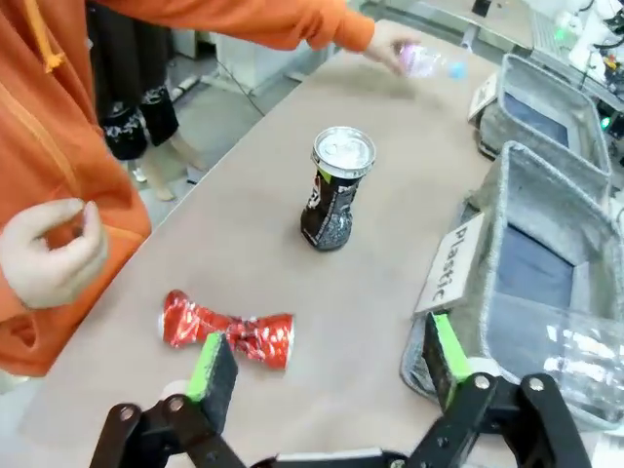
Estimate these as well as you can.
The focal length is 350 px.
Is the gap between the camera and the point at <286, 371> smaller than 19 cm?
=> no
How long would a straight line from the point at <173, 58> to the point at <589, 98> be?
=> approx. 250.9 cm
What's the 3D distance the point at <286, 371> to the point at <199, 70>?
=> approx. 228.9 cm
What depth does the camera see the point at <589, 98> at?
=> approx. 52.4 cm
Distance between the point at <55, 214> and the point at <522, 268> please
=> approx. 49.8 cm
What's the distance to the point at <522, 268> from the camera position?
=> approx. 38.7 cm
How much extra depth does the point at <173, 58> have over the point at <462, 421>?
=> approx. 210.5 cm
